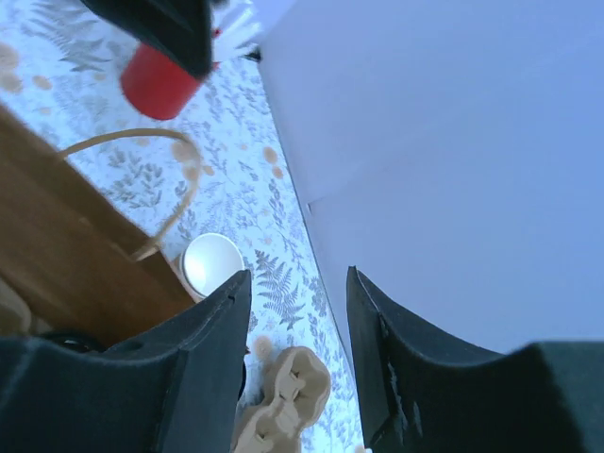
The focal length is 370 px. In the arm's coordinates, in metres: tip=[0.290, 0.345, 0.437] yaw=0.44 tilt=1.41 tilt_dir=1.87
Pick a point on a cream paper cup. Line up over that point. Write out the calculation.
Cream paper cup: at (210, 260)
Where the gripper would land: (68, 373)
Offset right in the image ≈ 0.129 m
Offset up in the image ≈ 0.158 m
Image right, in the arm's axes = (cos(yaw), sin(yaw)) = (cos(0.44), sin(0.44)) = (0.905, 0.426)
Image up, in the arm's axes = (-sin(yaw), cos(yaw)) = (-0.426, 0.905)
Move = offset right × image right + offset up × image up = 0.129 × (0.905, 0.426) + 0.158 × (-0.426, 0.905) = (0.049, 0.198) m
Goal = tip + move = (0.290, 0.345) + (0.049, 0.198) = (0.339, 0.543) m
Distance to move = √(0.049² + 0.198²) = 0.204 m
Lined up already (within 0.02 m)? 0.204 ≥ 0.02, so no
